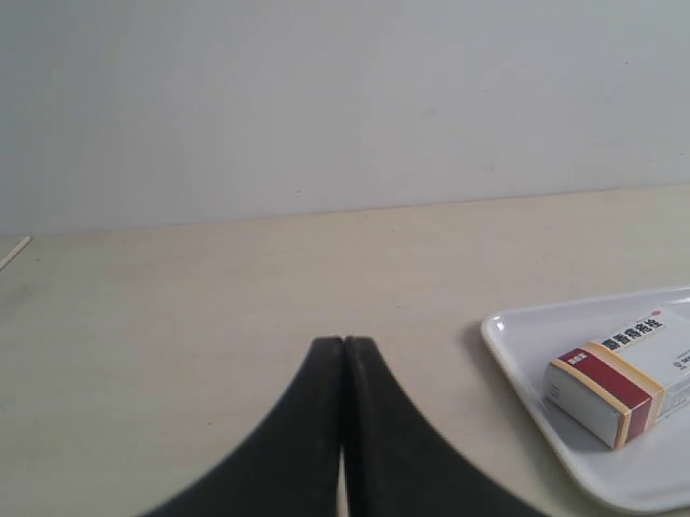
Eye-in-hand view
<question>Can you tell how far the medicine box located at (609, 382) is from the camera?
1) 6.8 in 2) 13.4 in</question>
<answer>2) 13.4 in</answer>
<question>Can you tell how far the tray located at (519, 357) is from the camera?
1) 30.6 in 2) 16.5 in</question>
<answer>2) 16.5 in</answer>
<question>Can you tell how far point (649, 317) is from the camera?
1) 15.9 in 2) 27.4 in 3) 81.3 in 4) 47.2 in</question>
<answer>1) 15.9 in</answer>
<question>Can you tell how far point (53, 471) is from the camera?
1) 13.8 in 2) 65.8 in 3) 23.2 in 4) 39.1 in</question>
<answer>1) 13.8 in</answer>
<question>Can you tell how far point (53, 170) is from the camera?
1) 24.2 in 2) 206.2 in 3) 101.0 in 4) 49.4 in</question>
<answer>1) 24.2 in</answer>
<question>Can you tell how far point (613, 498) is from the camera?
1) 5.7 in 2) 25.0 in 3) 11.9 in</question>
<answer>3) 11.9 in</answer>
